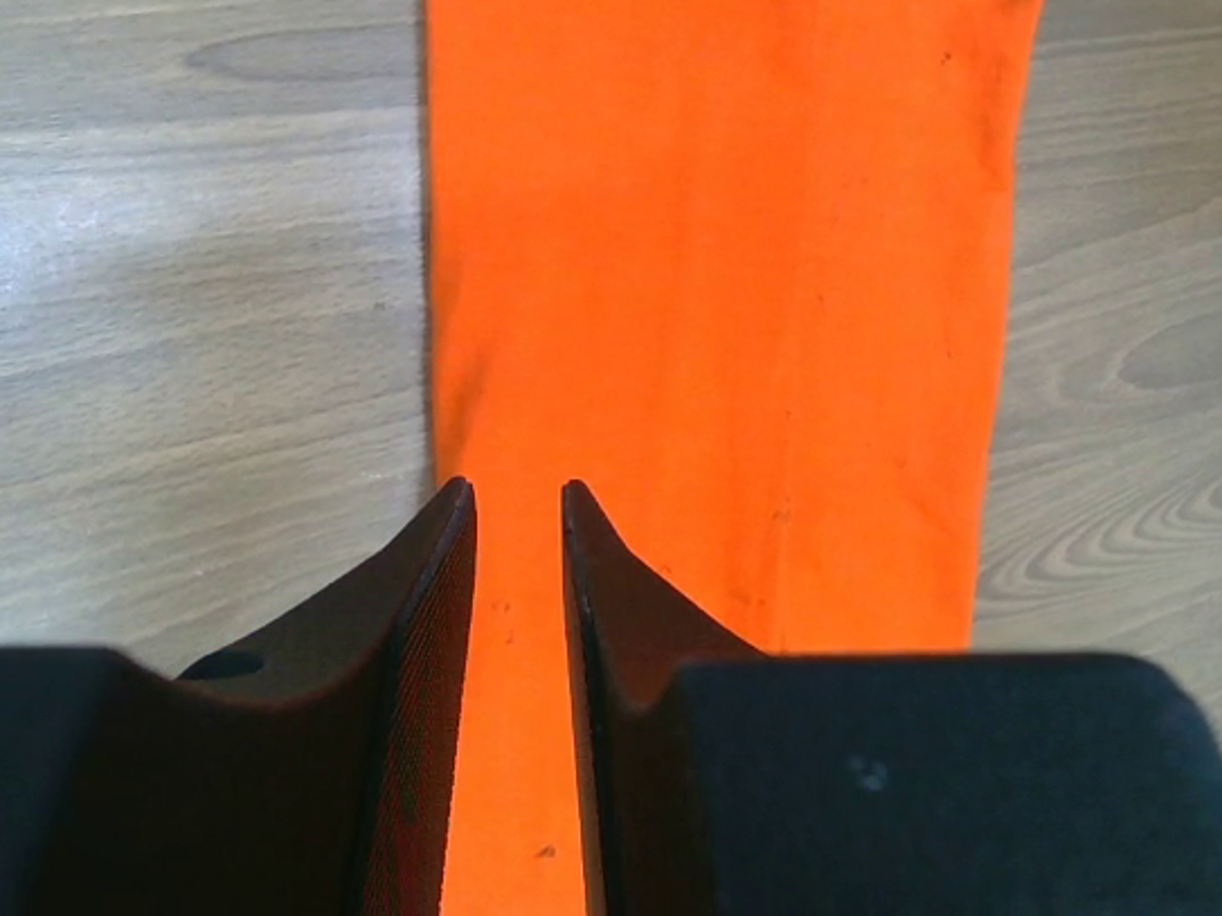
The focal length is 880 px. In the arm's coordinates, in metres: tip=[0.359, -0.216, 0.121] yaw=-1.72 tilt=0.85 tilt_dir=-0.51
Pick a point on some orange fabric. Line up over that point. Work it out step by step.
Orange fabric: pixel (728, 59)
Where the gripper would land: (388, 422)
Offset right in the image ≈ 0.102 m
Offset up in the image ≈ 0.106 m
Image right, in the arm's axes = (cos(yaw), sin(yaw)) = (cos(-1.72), sin(-1.72)) = (-0.149, -0.989)
Image up, in the arm's axes = (-sin(yaw), cos(yaw)) = (0.989, -0.149)
Move = offset right * image right + offset up * image up = 0.102 * (-0.149, -0.989) + 0.106 * (0.989, -0.149) = (0.090, -0.117) m
New position = tip + move = (0.359, -0.216) + (0.090, -0.117) = (0.449, -0.333) m
Length of the move = sqrt(0.090^2 + (-0.117)^2) = 0.148 m
Lined up before the move (within 0.02 m)? 0.148 >= 0.02, so no
